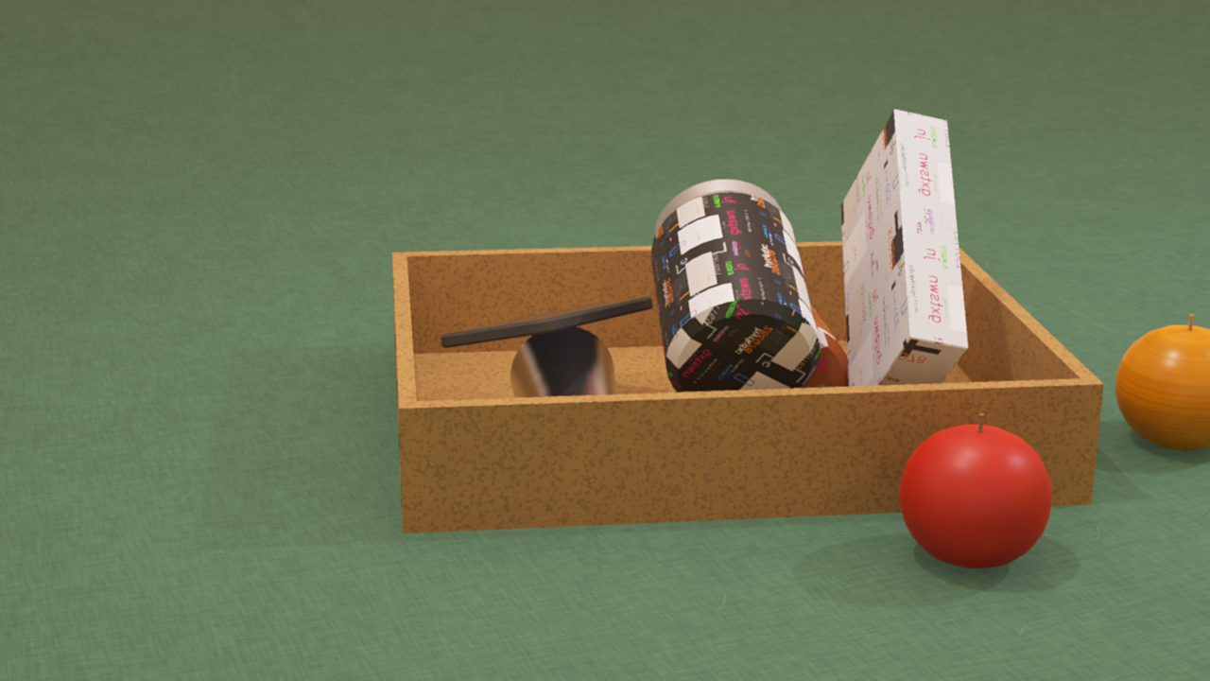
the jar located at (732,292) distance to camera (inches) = 41.1
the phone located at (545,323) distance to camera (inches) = 41.9
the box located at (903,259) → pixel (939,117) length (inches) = 40.3
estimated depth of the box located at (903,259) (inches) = 43.0
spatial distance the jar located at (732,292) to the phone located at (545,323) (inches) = 4.3
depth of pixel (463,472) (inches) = 40.6
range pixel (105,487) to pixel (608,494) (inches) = 11.8
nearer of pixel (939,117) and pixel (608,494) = pixel (608,494)
